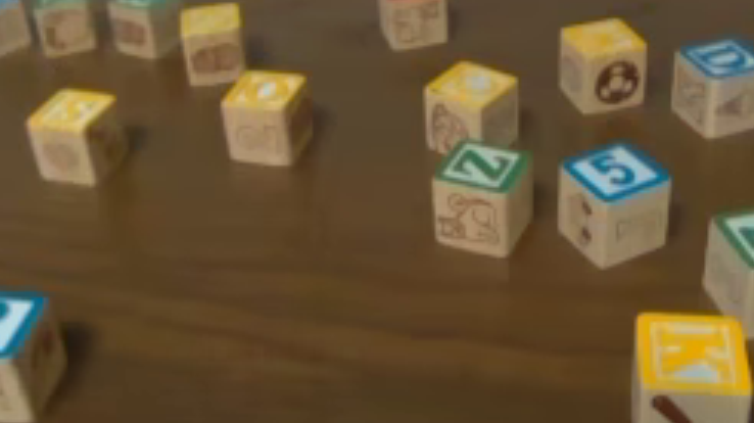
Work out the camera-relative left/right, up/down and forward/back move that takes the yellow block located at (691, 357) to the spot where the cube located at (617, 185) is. left 0.1in, up 1.7in, forward 2.9in
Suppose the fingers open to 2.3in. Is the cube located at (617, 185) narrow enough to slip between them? yes
